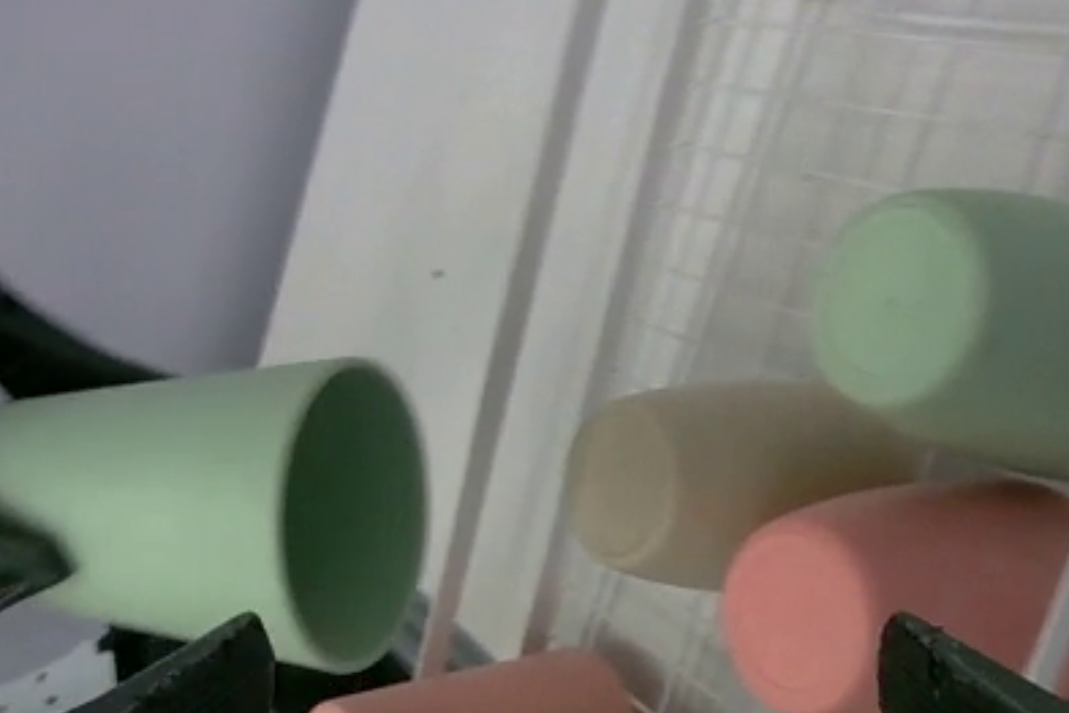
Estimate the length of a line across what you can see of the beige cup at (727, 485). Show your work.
True size ≈ 11.3 cm
Edges: (566, 496), (911, 473)
Apparent size = √((911 - 566)² + (496 - 473)²) = 346 px
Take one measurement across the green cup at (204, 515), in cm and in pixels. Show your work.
True size ≈ 11.6 cm
Edges: (1, 515), (425, 515)
Apparent size = 425 - 1 = 424 px
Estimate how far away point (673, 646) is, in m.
0.490
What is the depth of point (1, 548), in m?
0.284
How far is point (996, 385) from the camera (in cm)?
24.6
